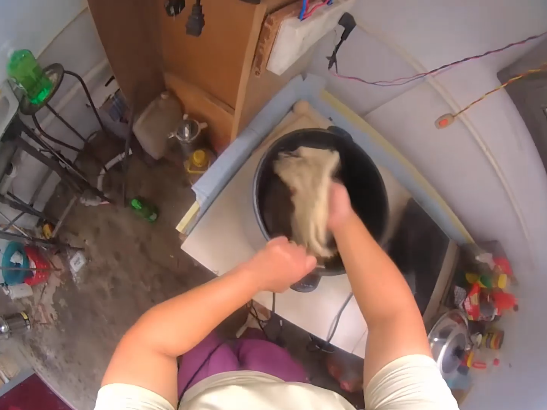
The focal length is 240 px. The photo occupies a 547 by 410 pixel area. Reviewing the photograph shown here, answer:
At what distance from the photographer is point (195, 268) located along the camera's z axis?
1.119 meters

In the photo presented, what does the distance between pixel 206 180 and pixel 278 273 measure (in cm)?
28.0

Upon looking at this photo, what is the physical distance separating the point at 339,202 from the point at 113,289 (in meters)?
1.193

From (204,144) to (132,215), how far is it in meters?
0.568

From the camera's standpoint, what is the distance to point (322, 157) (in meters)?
0.398

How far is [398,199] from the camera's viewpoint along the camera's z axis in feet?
2.192

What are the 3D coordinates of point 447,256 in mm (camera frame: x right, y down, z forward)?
(689, 200, 724)

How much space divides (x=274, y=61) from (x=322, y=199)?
0.231 m

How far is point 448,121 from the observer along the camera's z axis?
431 millimetres

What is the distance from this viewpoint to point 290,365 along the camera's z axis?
0.505 metres

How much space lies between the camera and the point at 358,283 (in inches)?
13.39

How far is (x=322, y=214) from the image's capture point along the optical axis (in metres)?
0.388

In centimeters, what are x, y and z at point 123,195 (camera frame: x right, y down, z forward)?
(-78.8, -5.3, 105.0)

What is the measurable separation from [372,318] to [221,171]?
430 millimetres

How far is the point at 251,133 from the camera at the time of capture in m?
0.562

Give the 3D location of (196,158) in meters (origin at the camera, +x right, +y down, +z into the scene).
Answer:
(-0.296, -0.181, 0.863)

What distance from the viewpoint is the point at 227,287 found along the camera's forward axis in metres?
0.333
